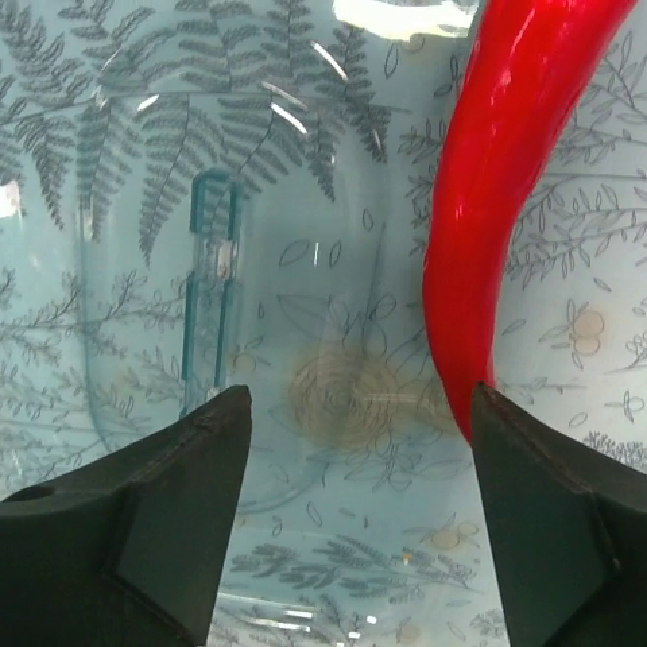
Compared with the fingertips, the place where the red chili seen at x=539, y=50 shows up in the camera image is higher.
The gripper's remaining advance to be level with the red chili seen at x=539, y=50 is 3.6 cm.
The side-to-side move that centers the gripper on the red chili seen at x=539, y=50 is 3.9 cm to the right.
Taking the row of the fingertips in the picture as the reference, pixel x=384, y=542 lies below it.
